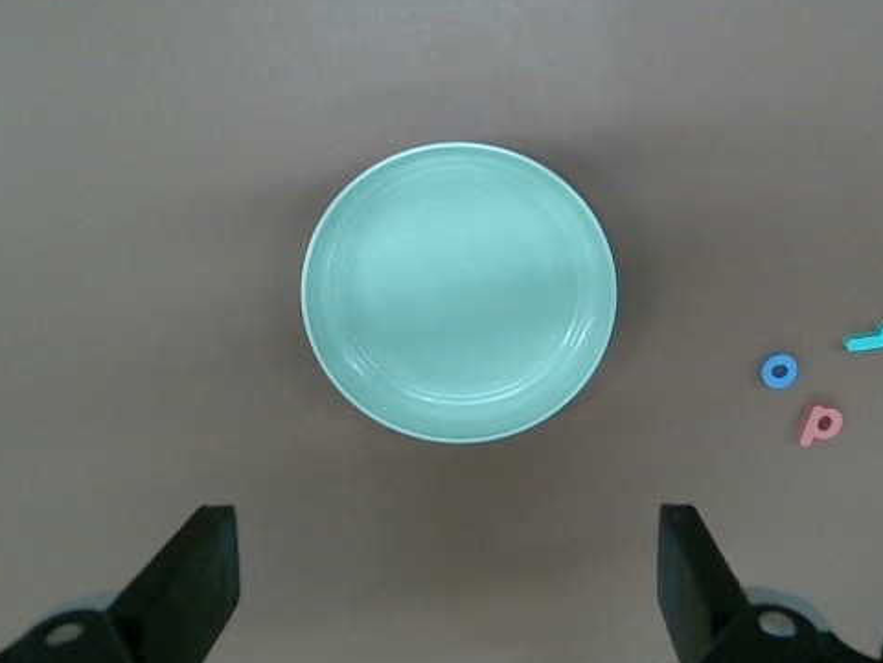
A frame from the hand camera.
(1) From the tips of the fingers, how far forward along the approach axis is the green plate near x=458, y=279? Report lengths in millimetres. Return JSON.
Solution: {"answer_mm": 305}
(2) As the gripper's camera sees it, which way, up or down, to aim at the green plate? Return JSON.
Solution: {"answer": "up"}
